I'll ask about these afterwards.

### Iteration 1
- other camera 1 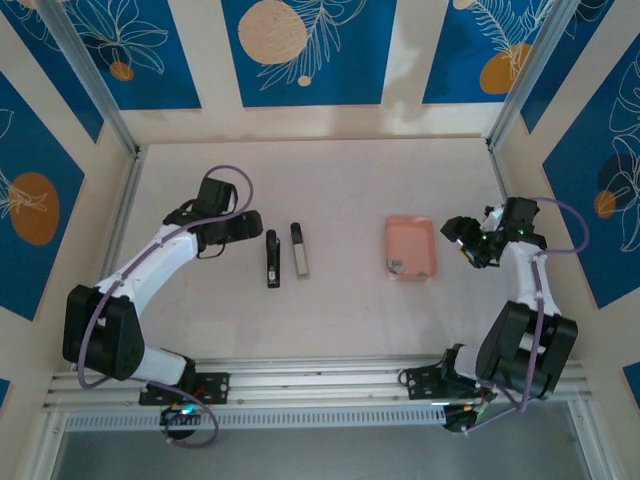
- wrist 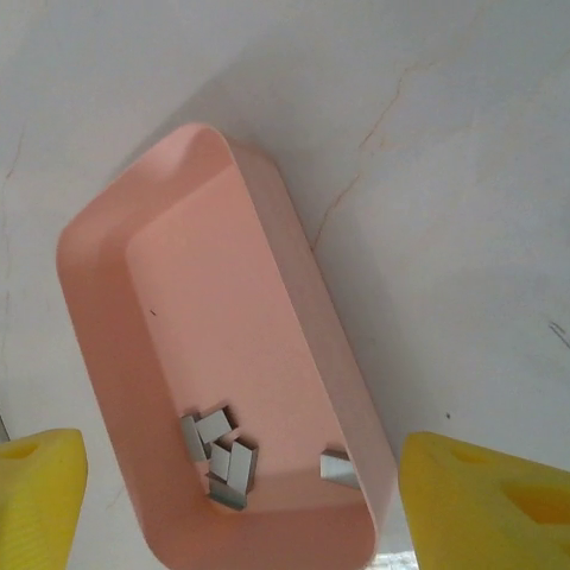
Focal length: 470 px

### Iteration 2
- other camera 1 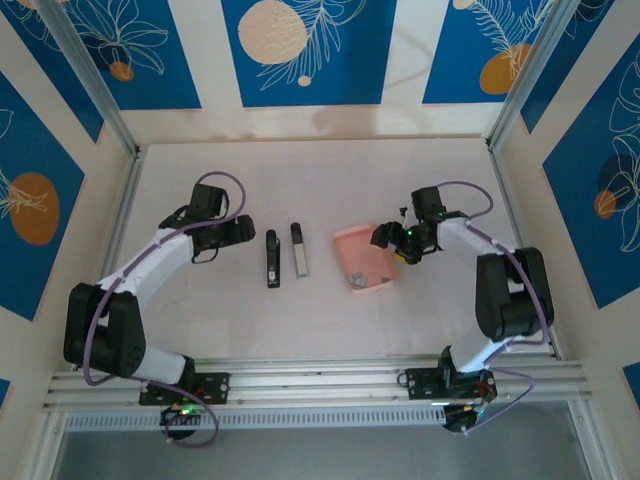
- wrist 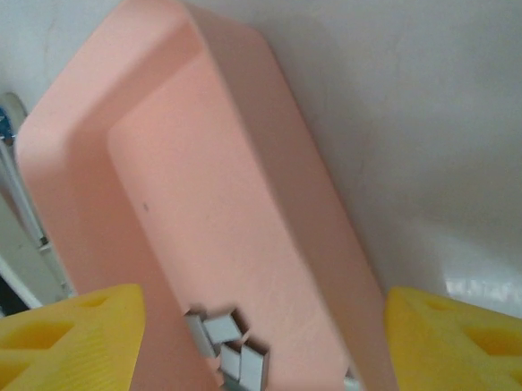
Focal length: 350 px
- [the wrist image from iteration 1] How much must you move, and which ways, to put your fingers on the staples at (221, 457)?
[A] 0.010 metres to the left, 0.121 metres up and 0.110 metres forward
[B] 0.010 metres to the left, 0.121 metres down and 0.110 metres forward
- [B] 0.010 metres to the left, 0.121 metres down and 0.110 metres forward
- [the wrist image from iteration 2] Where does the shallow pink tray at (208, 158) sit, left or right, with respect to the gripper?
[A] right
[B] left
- [B] left
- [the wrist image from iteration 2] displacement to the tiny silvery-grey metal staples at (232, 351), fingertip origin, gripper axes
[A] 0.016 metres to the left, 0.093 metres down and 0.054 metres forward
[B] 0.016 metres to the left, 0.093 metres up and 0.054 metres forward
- [A] 0.016 metres to the left, 0.093 metres down and 0.054 metres forward
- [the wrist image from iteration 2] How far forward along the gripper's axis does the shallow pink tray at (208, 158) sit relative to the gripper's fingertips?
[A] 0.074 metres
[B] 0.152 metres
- [A] 0.074 metres
